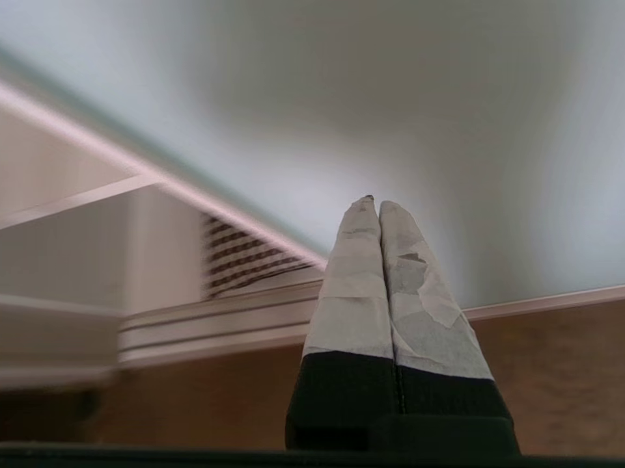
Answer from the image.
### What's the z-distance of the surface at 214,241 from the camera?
roughly 0.756 m

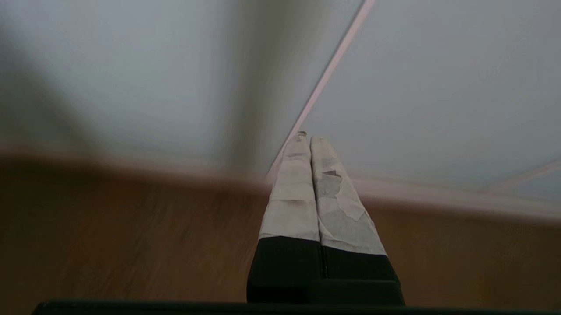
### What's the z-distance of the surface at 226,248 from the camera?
roughly 0.786 m

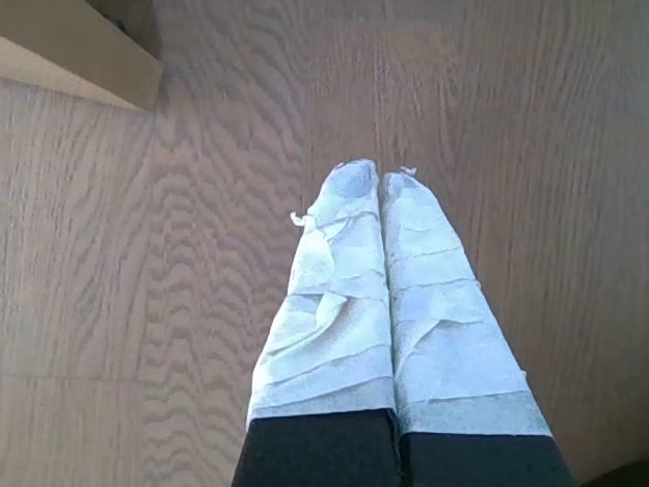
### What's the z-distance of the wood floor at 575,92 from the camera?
roughly 0.591 m

